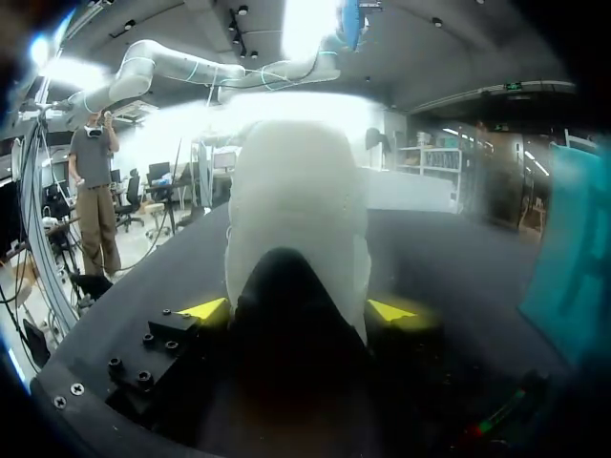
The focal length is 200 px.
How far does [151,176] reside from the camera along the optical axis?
379.4 cm

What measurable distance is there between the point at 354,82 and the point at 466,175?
11.143ft

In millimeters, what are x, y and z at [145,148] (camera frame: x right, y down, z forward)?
(-3825, -2078, 3625)

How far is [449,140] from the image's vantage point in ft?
8.398

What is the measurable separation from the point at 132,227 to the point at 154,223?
534mm

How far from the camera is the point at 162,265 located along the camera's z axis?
0.193 m

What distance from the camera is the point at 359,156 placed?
15.005ft

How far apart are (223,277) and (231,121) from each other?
1956 mm

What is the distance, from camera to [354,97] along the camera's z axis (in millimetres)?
4014

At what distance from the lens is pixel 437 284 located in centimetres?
15.6

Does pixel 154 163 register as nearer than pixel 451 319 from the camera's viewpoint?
No

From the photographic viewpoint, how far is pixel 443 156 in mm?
2832

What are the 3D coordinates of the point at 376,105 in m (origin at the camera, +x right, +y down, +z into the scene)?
(1.977, -3.215, 4.124)

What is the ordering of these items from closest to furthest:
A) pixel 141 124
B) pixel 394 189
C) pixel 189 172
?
pixel 394 189
pixel 189 172
pixel 141 124

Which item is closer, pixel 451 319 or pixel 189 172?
pixel 451 319

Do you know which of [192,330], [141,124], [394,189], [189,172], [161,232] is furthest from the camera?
[141,124]

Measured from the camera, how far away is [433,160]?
315.8 cm

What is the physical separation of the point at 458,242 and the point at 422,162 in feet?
14.262

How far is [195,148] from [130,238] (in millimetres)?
1972

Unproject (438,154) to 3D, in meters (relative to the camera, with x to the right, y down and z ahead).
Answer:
(2.669, -1.482, 2.960)

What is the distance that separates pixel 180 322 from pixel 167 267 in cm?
15.9

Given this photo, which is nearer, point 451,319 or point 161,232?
point 451,319

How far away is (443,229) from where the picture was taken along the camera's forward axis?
1.064 ft
